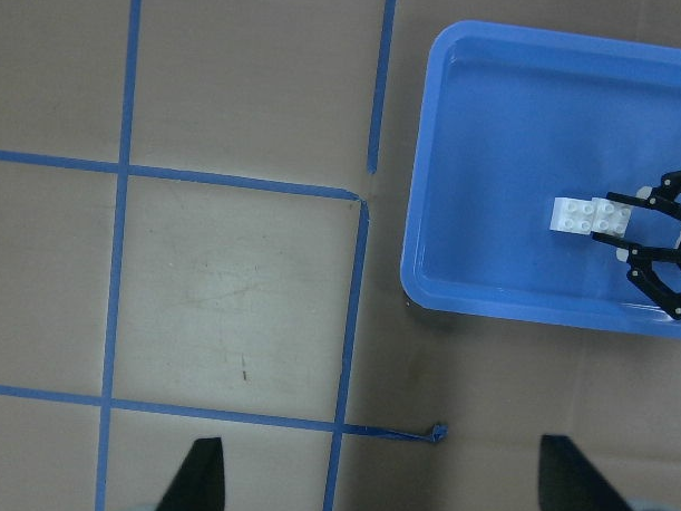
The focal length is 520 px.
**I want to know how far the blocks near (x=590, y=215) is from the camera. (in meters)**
Roughly 0.489 m.

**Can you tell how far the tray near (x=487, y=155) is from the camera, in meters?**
It's about 0.503 m away.

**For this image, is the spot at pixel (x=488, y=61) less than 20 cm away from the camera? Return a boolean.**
False

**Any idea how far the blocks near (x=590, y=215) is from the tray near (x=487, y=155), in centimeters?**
Best guess: 11.2 cm.

